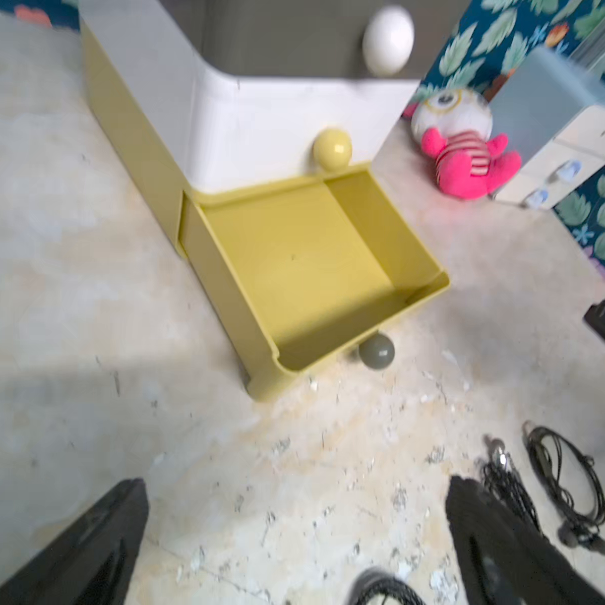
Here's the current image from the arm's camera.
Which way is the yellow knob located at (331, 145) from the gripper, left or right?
right
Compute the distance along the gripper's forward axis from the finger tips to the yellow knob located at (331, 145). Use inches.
roughly 7.8 in
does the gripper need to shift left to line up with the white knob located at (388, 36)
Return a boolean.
false
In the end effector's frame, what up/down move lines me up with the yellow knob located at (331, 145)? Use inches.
up: 2.9 in
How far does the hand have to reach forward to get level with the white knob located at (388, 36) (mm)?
roughly 164 mm
